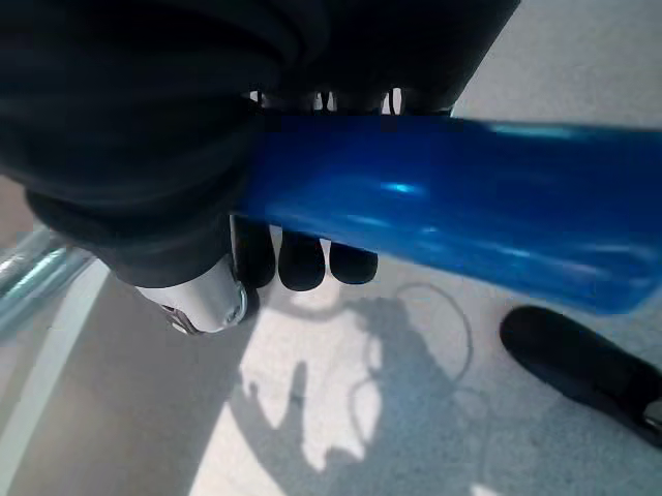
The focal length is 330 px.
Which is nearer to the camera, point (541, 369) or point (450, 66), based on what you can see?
point (450, 66)

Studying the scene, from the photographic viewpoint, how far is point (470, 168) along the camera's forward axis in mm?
66

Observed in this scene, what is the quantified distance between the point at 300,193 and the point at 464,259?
0.140ft

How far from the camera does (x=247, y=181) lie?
0.080 meters

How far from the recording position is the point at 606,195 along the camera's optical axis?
61mm

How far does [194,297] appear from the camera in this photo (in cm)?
8.9

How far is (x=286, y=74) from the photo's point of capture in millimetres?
75

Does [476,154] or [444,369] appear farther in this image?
[444,369]

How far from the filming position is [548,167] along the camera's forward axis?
61 mm

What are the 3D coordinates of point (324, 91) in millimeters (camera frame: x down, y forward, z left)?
(-49, 93, -2)

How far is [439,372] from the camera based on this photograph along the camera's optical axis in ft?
1.426

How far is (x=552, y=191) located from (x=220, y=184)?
0.064 m

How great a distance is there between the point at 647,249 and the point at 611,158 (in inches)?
0.71

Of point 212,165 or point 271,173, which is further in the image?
point 271,173

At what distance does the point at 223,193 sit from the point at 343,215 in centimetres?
3.1

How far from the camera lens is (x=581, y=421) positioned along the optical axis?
0.392 meters

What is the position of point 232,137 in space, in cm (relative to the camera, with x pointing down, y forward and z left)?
(-2.3, 6.0, 1.5)

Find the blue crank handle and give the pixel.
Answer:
(455,197)
